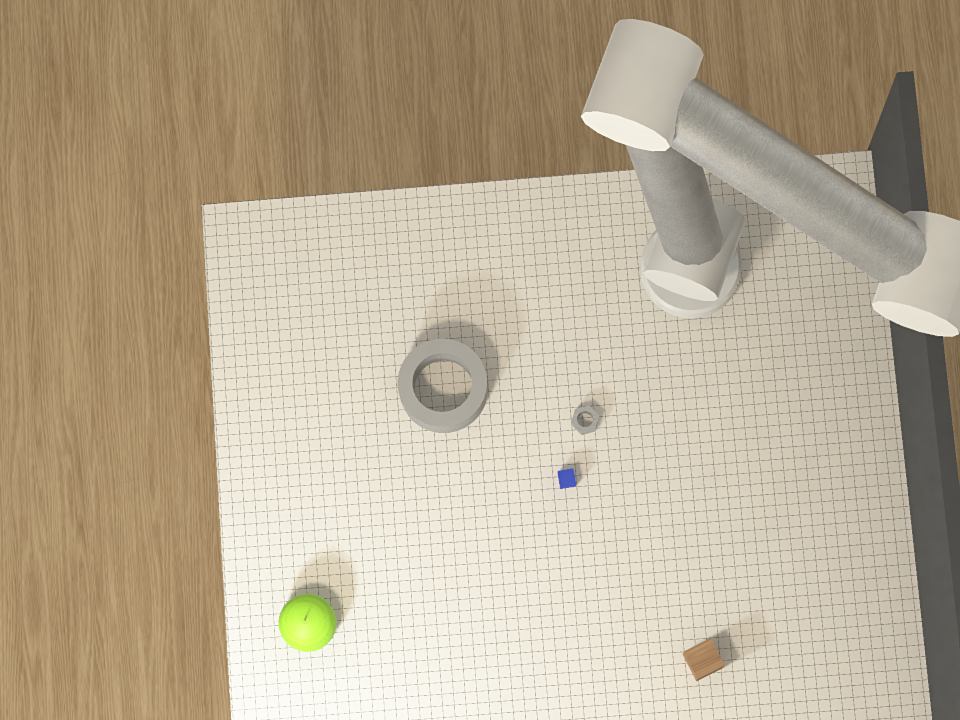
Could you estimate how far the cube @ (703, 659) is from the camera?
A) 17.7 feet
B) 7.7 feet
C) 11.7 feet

C)

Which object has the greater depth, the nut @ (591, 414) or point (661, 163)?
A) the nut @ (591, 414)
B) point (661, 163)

A)

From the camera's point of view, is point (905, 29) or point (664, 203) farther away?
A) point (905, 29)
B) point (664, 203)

A)

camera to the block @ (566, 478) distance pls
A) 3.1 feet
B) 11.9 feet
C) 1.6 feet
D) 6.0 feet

B)

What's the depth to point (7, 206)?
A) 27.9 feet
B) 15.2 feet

B)

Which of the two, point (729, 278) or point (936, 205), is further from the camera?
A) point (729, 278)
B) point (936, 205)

B)

